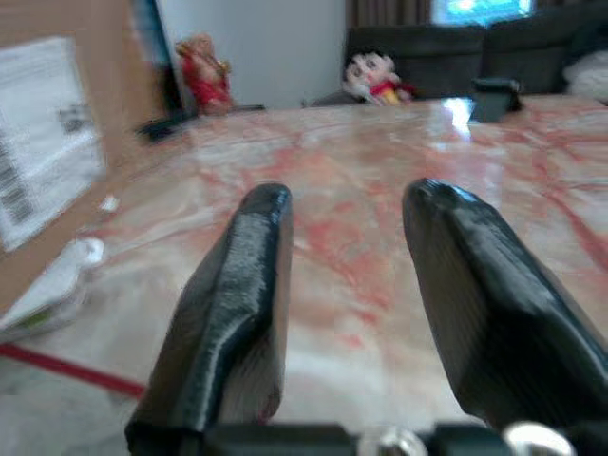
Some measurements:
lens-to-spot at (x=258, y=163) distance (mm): 598
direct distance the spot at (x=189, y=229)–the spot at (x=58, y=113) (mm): 228
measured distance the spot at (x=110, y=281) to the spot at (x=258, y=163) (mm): 316
